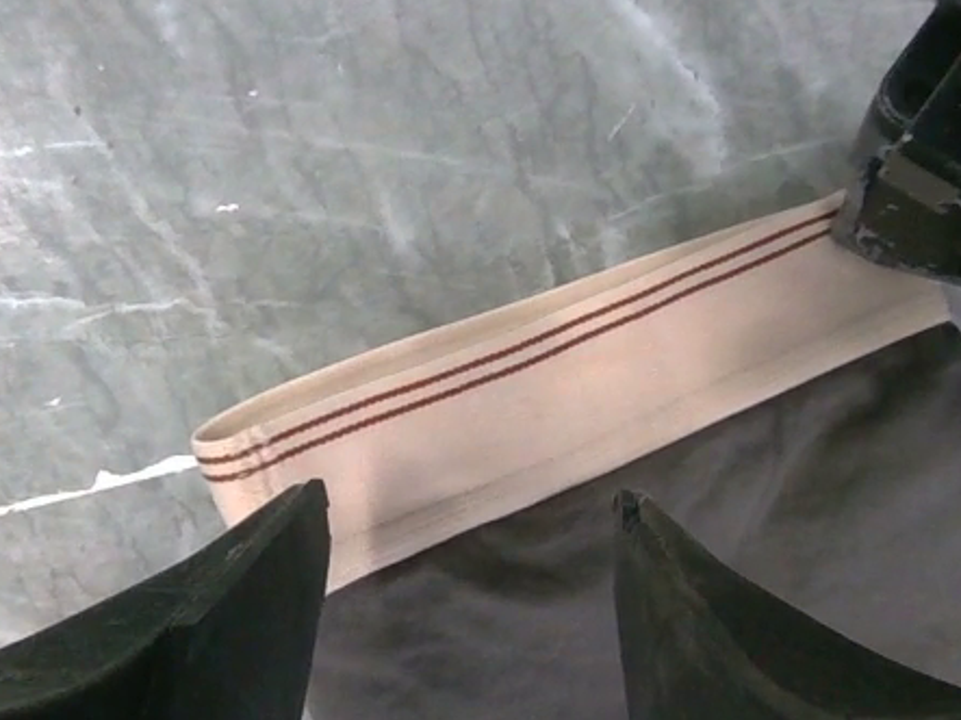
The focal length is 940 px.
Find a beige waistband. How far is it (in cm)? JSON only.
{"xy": [500, 406], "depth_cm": 19.3}
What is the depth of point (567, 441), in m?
0.20
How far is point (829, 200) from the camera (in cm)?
19.6
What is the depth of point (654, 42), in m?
0.19
